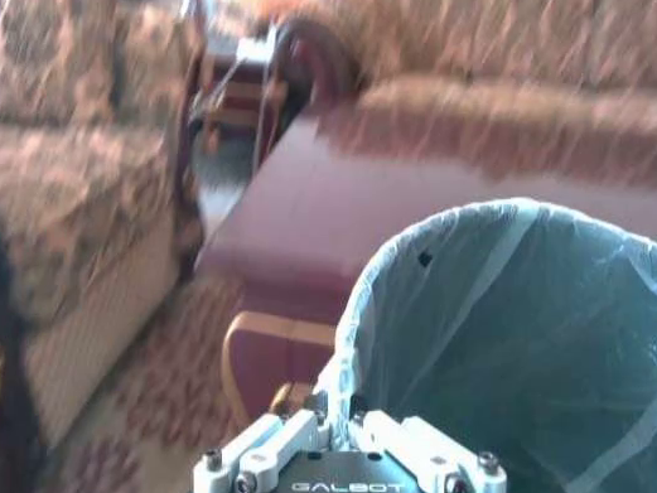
<question>What distance is the table at (x=410, y=202) from the camera at in centimetres? A rough figure will do.</question>
<answer>75cm</answer>
<question>Which one is more in the foreground, point (x=409, y=34) or the trash bin at (x=535, y=341)?</question>
<answer>the trash bin at (x=535, y=341)</answer>
<question>Please determine how far apart the table at (x=410, y=202) and the trash bin at (x=535, y=341) are. Measure in centimetres. A rough figure will do.</question>
<answer>51cm</answer>
<question>From the camera's point of view, is point (x=124, y=182) or point (x=585, y=310) farther away?</question>
<answer>point (x=124, y=182)</answer>
